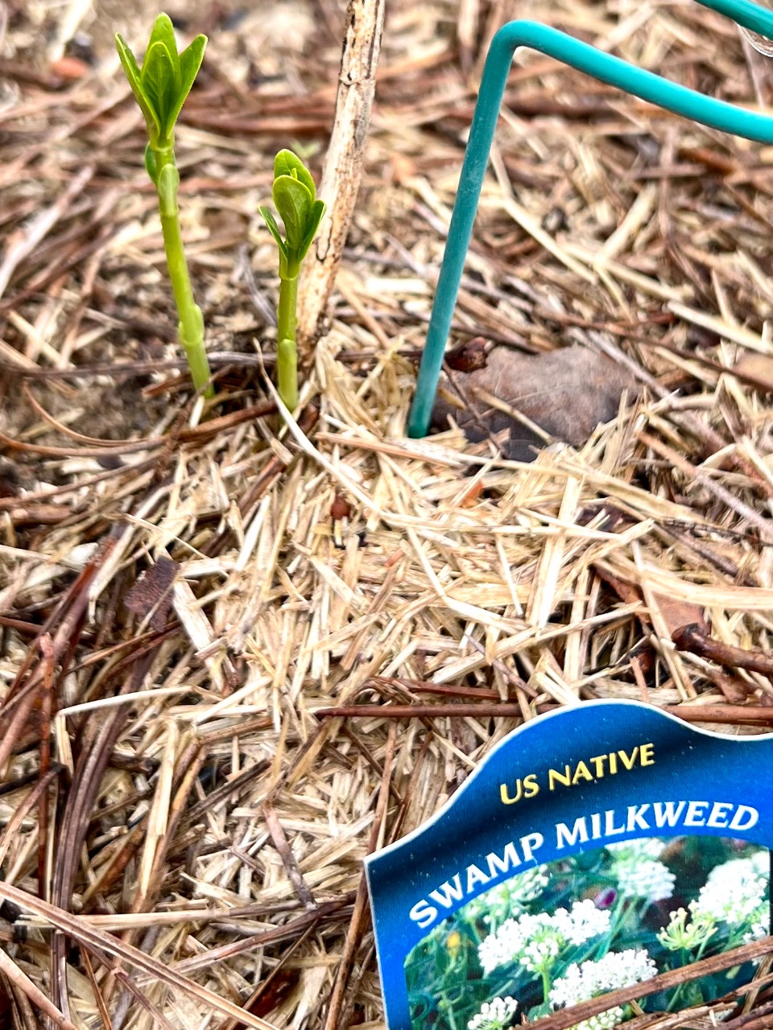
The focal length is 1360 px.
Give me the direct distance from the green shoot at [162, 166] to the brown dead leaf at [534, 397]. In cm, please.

10.7 centimetres

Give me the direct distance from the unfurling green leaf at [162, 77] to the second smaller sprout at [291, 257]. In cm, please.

4.4 centimetres

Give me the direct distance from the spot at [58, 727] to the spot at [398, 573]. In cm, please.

8.2 centimetres

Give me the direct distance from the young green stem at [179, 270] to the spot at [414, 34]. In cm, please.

16.1 centimetres

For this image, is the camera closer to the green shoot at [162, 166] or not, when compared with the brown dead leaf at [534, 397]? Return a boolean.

true

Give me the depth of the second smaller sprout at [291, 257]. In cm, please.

28.7 centimetres

